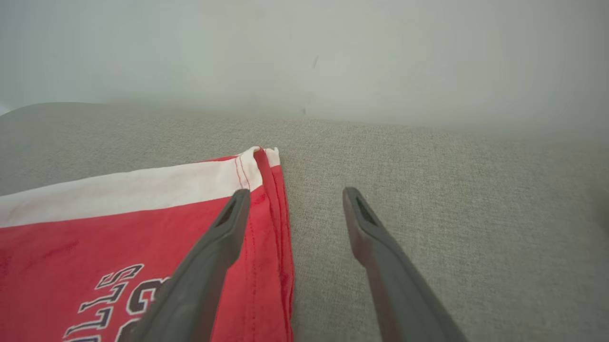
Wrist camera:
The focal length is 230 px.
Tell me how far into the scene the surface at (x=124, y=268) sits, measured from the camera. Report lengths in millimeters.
131 mm
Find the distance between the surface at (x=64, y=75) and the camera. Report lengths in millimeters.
514 mm
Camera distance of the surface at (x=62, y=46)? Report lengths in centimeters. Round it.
45 cm
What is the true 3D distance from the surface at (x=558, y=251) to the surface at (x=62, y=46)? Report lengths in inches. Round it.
31 in
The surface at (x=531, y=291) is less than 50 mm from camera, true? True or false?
false
